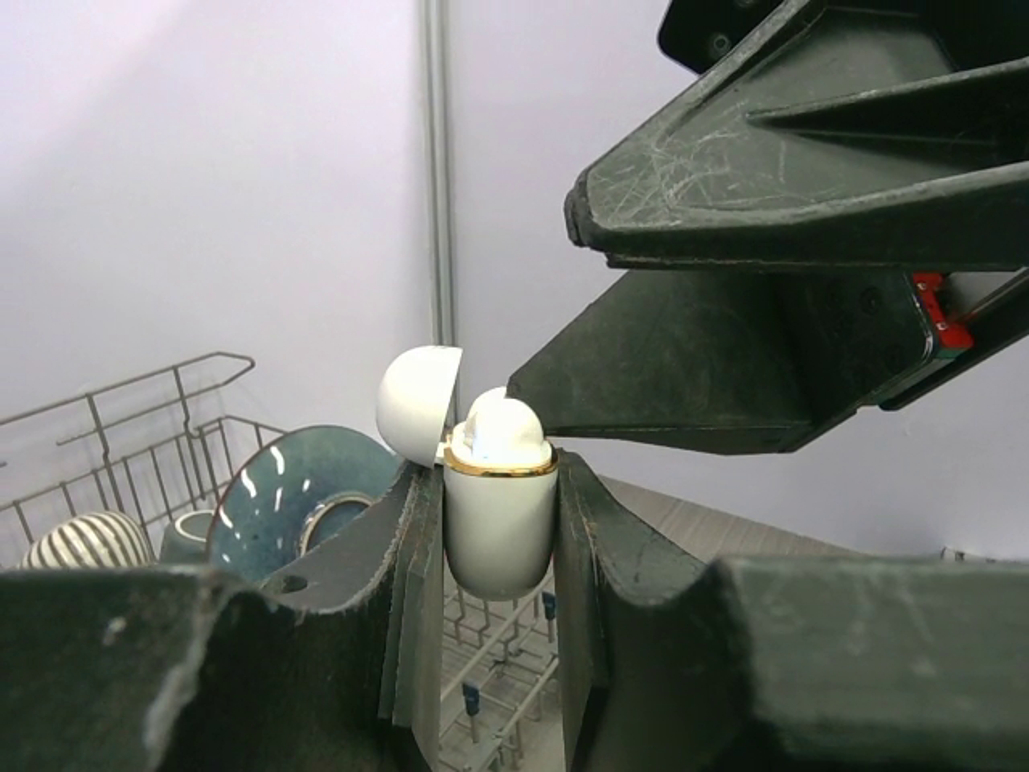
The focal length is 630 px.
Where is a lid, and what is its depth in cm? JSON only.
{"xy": [417, 402], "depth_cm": 12.1}
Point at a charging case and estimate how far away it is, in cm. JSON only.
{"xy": [502, 534], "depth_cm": 11.6}
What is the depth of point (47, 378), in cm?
57.8
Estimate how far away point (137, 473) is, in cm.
66.0
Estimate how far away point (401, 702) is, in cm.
7.2
